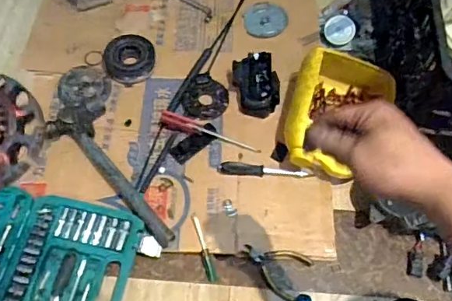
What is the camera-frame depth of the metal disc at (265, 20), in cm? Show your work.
Opposite edges: (243, 20), (288, 20)
Actual size across the line of sight ≈ 9.9 cm
Apparent size = 288 - 243 = 45 px
Focal length ≈ 480 px
Distance = focal length × actual size / apparent size = 480 × 9.9 / 45 = 105.6 cm
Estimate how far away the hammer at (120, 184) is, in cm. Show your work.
Opposite edges: (48, 121), (174, 238)
Actual size across the line of sight ≈ 30.7 cm
Apparent size = √((174 - 48)² + (238 - 121)²) = 172 px
Distance = focal length × actual size / apparent size = 480 × 30.7 / 172 = 85.7 cm
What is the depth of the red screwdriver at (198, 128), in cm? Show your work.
Opposite edges: (159, 119), (261, 151)
Actual size across the line of sight ≈ 20.1 cm
Apparent size = √((261 - 159)² + (151 - 119)²) = 107 px
Distance = focal length × actual size / apparent size = 480 × 20.1 / 107 = 90.2 cm
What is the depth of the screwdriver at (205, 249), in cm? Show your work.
Opposite edges: (195, 215), (213, 282)
Actual size across the line of sight ≈ 11.9 cm
Apparent size = √((213 - 195)² + (282 - 215)²) = 69 px
Distance = focal length × actual size / apparent size = 480 × 11.9 / 69 = 82.8 cm
